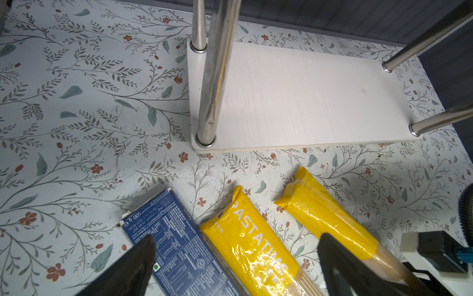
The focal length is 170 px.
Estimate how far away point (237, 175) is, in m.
0.308
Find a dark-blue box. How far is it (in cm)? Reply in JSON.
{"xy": [179, 251], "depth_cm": 22.4}
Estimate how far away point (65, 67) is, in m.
0.288
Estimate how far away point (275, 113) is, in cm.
29.0
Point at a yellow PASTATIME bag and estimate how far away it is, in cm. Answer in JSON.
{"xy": [251, 238], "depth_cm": 25.5}
